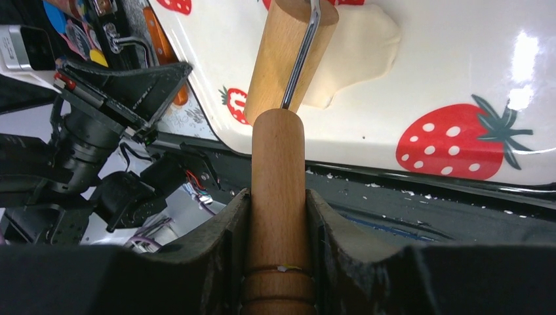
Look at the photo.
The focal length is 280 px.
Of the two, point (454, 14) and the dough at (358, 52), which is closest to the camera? point (454, 14)
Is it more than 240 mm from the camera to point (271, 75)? no
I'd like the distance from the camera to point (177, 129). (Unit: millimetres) 458
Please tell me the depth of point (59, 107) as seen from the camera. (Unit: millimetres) 313
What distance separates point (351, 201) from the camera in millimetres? 315
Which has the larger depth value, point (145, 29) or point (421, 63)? point (145, 29)
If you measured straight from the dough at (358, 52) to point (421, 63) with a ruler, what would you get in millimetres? 43
